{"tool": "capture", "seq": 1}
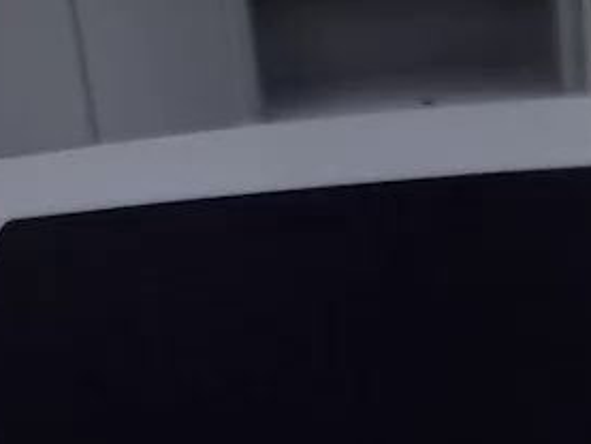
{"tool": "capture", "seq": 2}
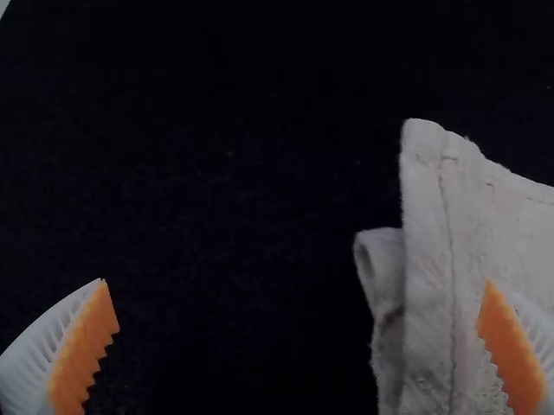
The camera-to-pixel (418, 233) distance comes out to 13 cm.
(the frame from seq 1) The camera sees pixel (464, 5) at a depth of 398 cm.
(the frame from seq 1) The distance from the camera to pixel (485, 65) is 404 cm.
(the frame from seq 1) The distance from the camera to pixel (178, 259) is 78 cm.
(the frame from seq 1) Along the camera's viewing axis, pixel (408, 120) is 106 cm out.
